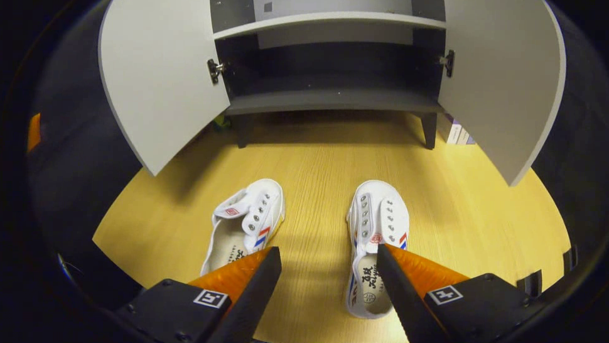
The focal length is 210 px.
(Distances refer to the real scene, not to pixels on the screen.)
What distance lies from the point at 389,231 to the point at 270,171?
10.87 inches

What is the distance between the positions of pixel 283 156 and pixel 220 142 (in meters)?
0.220

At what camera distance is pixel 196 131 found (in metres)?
0.315

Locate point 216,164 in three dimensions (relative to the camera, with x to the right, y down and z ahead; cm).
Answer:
(-21.6, -1.6, 45.7)

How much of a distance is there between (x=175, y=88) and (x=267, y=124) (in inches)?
13.56

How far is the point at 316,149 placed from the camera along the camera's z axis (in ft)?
1.498

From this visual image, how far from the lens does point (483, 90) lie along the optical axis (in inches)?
6.48

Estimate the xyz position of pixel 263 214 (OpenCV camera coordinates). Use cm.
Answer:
(-5.6, 6.6, 26.3)

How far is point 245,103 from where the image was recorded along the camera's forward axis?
41.2cm

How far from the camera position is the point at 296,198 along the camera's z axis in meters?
0.353

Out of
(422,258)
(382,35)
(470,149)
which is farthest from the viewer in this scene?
(382,35)

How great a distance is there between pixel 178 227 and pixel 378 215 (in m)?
0.358

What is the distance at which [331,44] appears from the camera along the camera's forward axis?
0.507 m

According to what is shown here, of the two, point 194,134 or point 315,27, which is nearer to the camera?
point 194,134

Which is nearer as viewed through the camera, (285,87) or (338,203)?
(338,203)

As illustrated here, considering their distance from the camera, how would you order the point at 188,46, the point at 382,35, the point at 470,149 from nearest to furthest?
the point at 188,46
the point at 470,149
the point at 382,35

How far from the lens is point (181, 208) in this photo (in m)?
0.361

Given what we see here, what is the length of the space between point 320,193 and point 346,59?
49.2cm

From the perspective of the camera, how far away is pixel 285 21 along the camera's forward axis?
0.846ft

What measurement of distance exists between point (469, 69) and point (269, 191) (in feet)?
1.239

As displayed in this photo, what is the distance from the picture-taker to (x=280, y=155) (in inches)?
17.83

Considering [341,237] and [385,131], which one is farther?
[385,131]

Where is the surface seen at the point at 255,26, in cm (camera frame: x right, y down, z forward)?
(-10.0, -29.9, 27.1)
